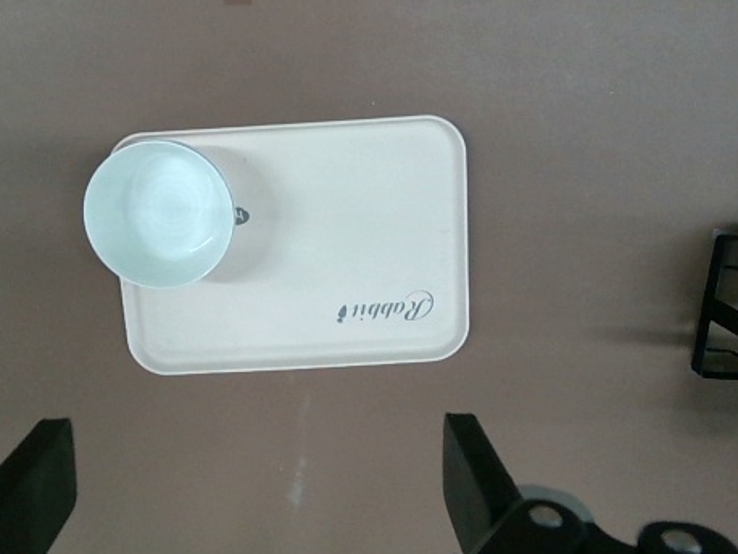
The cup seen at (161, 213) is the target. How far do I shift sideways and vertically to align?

Needs 4.4 inches left and 0.4 inches up to point at the cup seen at (161, 213).

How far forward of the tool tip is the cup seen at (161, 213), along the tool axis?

That'd be 14.8 inches.

